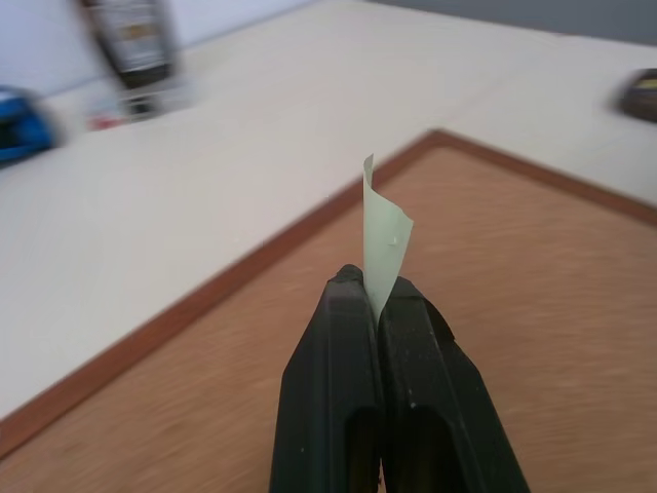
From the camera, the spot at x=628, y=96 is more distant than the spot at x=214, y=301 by 4.5 inches.
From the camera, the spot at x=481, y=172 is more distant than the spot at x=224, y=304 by 3.0 inches.
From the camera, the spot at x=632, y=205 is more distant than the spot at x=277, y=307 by 1.7 inches.
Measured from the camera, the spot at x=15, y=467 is 6.3 inches away.
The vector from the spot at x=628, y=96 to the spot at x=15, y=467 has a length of 18.3 inches.
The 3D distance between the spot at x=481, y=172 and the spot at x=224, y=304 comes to 7.9 inches.
